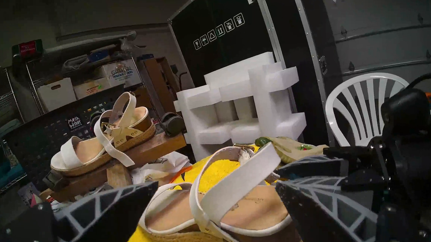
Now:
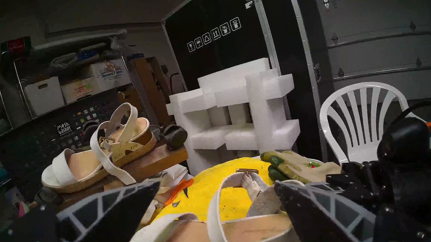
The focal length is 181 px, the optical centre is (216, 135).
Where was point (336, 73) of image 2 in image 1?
[346, 68]
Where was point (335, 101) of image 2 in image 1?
[342, 93]
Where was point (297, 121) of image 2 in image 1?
[302, 114]
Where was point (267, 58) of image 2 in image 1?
[271, 52]
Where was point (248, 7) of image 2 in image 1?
[250, 3]
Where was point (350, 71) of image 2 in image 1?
[360, 65]
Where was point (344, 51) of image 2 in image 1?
[354, 45]
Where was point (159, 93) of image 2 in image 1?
[169, 92]
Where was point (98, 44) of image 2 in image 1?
[108, 46]
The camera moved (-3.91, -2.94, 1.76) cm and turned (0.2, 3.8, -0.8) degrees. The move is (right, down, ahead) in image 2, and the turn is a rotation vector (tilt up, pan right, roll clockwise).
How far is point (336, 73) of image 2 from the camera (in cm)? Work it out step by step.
Same point in image 1: (346, 68)
Lens distortion: too large to triangulate
Estimated depth ≈ 253.2 cm
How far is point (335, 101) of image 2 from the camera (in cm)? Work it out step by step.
Same point in image 1: (342, 93)
Lens distortion: too large to triangulate
Estimated depth ≈ 95.8 cm
